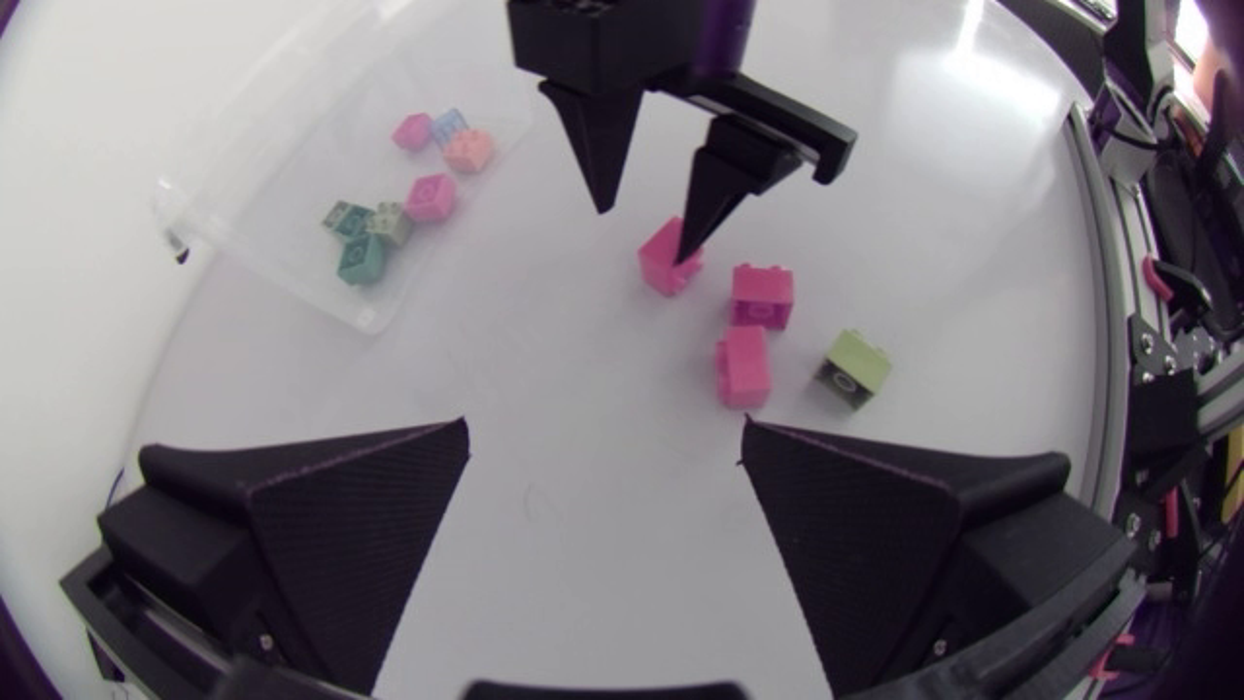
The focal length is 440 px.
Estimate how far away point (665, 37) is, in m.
0.120
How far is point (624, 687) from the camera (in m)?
0.160
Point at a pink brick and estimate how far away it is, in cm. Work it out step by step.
Position in the image: (667, 275)
Edges: (653, 238), (689, 276)
Size in the image = sqrt((689 - 653)**2 + (276 - 238)**2) = 52 px
Physical size ~ 2.9 cm
Depth = focal length * physical size / size in the image = 440 * 2.9 / 52 = 24.5 cm
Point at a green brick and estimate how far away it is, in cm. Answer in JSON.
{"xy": [360, 269], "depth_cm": 29.1}
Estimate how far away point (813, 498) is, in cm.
7.3
